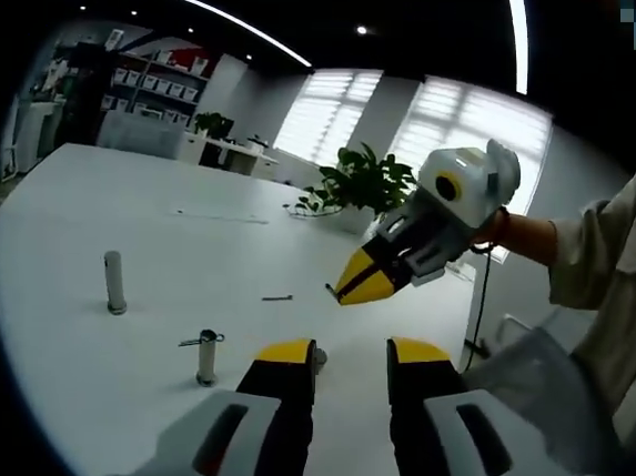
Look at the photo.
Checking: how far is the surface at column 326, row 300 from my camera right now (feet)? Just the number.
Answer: 1.3
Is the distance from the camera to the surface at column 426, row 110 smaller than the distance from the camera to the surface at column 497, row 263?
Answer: nope
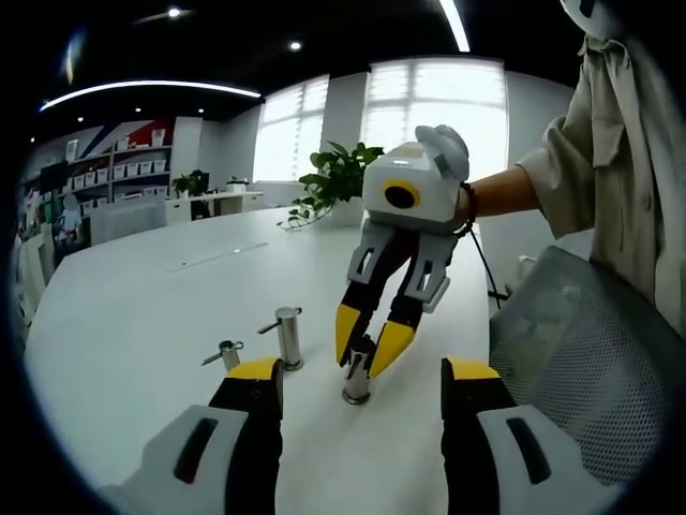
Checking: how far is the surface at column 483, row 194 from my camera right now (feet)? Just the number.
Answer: 0.8
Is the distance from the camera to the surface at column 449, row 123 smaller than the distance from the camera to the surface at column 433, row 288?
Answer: nope
